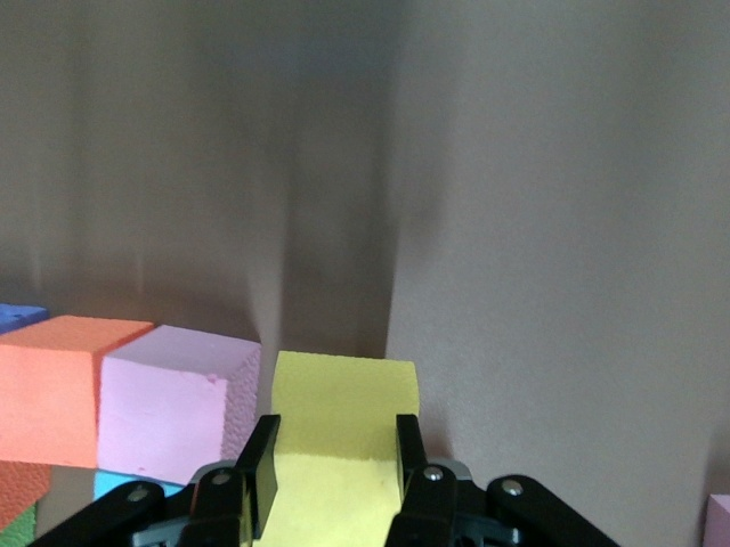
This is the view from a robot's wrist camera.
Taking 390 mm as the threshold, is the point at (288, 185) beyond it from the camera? No
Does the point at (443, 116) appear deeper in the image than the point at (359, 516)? Yes
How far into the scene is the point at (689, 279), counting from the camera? 248 mm
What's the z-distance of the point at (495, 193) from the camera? 249 mm
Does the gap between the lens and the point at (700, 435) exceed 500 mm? No
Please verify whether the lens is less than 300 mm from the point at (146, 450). Yes
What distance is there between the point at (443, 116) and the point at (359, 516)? 201 mm
